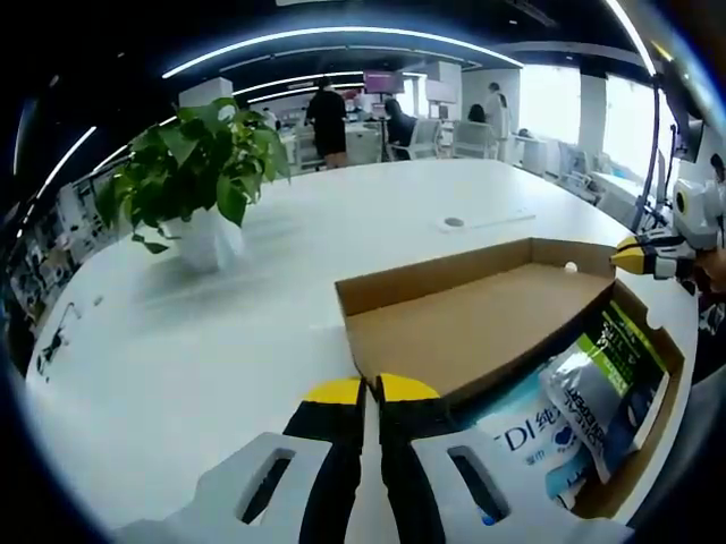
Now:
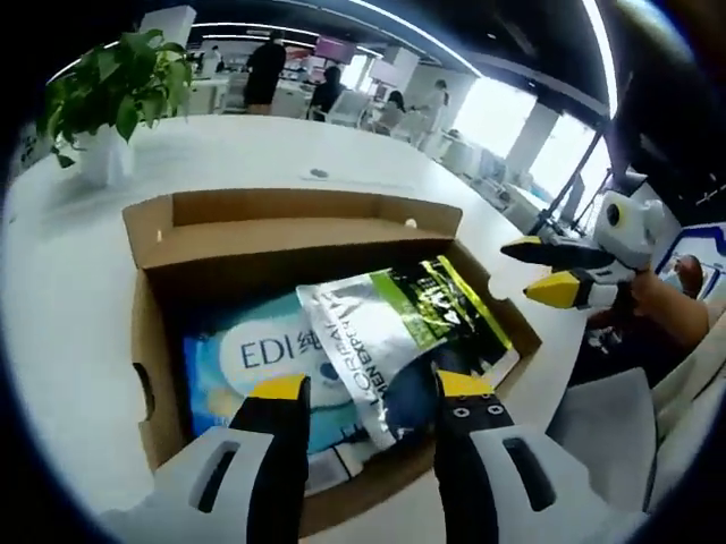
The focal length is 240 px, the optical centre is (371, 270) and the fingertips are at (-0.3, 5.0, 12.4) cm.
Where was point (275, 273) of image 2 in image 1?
[514, 368]
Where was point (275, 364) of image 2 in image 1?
[520, 448]
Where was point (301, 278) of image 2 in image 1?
[528, 362]
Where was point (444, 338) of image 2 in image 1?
[631, 382]
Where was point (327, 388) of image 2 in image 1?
[560, 452]
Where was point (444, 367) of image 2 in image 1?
[633, 407]
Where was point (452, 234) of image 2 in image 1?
[613, 274]
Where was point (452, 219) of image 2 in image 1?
[609, 258]
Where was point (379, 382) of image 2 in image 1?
[600, 435]
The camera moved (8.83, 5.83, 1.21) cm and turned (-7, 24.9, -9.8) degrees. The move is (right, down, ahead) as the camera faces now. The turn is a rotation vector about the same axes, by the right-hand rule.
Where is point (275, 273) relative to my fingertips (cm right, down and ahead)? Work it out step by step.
Match in image 1: (514, 368)
Lens distortion: too large to triangulate
Depth by eye ≈ 15.9 cm
Right of the camera ≈ -6.8 cm
Down from the camera ≈ 0.2 cm
Offset = (right, down, depth) − fingertips = (-6.8, 0.2, 15.9) − (-0.3, 5.0, 12.4) = (-6.5, -4.8, 3.5) cm
Would the fingertips close on that exact spot? no
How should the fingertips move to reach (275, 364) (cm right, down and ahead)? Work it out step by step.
Match in image 1: (520, 448)
Lens distortion: too large to triangulate
Depth by eye ≈ 14.0 cm
Right of the camera ≈ -6.4 cm
Down from the camera ≈ 6.2 cm
Offset = (right, down, depth) − fingertips = (-6.4, 6.2, 14.0) − (-0.3, 5.0, 12.4) = (-6.1, 1.2, 1.6) cm
Would the fingertips close on that exact spot? no
